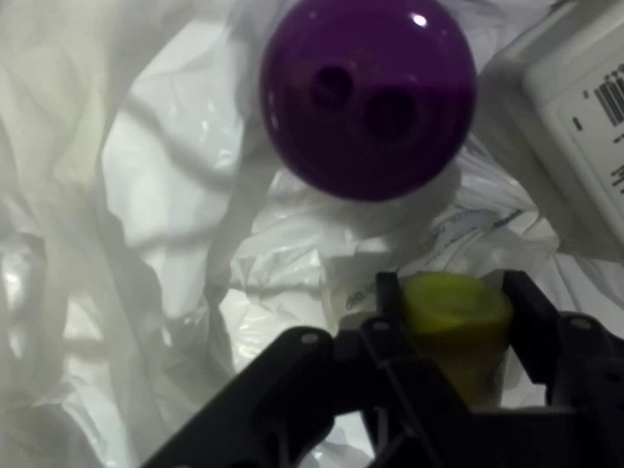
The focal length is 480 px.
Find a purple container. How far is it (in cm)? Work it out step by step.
Location: (368, 73)
Edge pixels: (260, 100), (474, 100)
Apparent span = 474 - 260 = 214 px
Physical span ~ 4.3 cm
Depth = focal length * physical span / apparent span = 480 * 4.3 / 214 = 9.6 cm
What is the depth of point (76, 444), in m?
0.13
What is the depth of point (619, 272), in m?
0.17
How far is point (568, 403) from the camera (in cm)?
10.5
